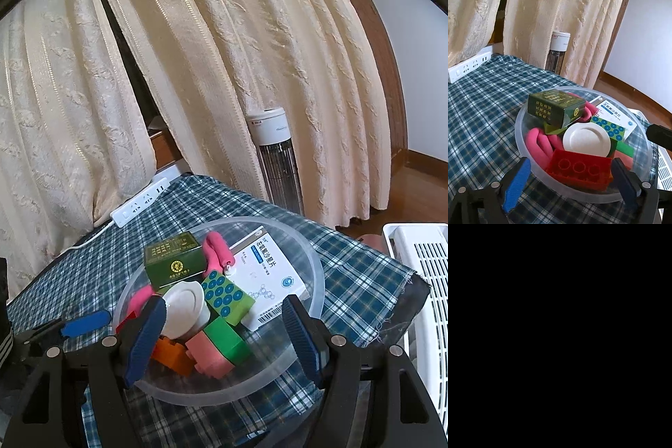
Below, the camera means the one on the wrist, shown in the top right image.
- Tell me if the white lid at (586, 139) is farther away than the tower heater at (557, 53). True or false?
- False
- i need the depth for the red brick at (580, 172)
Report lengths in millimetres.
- 120 millimetres
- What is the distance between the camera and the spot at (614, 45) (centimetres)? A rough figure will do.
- 204 centimetres
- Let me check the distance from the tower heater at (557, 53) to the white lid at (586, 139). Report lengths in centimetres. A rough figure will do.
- 54 centimetres
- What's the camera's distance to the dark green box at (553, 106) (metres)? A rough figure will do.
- 0.17 metres
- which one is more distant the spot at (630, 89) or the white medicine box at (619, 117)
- The spot at (630, 89)
